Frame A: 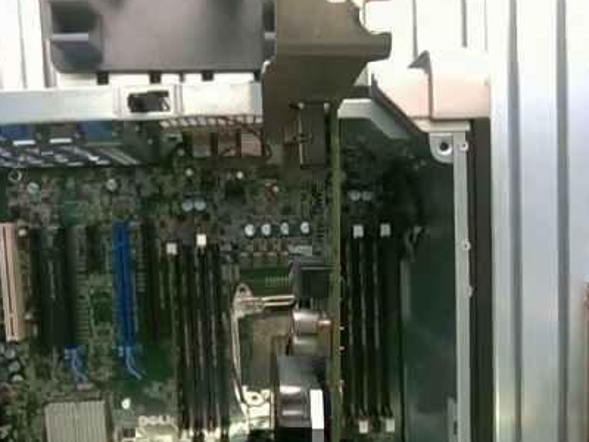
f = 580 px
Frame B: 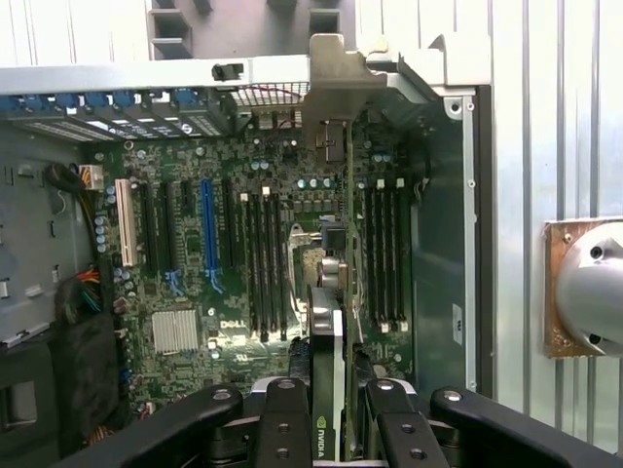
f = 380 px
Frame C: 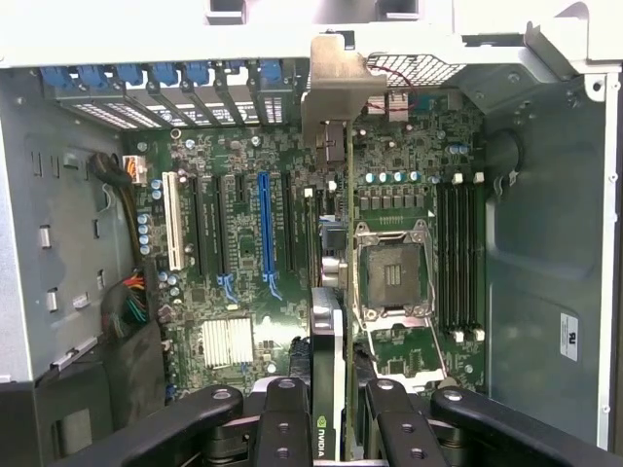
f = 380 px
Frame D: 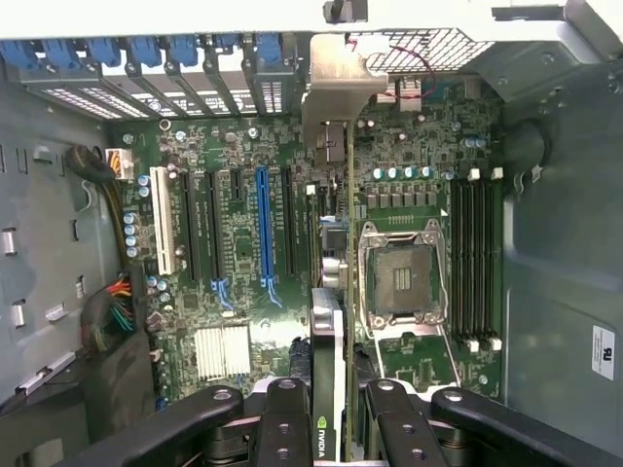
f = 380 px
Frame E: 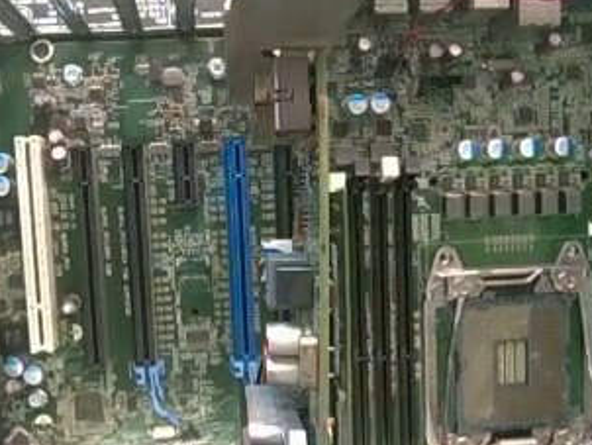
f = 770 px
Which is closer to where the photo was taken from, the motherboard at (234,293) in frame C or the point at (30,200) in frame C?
point at (30,200) in frame C
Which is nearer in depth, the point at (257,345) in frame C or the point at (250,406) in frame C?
point at (250,406) in frame C
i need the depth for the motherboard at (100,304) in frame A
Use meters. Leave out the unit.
0.426
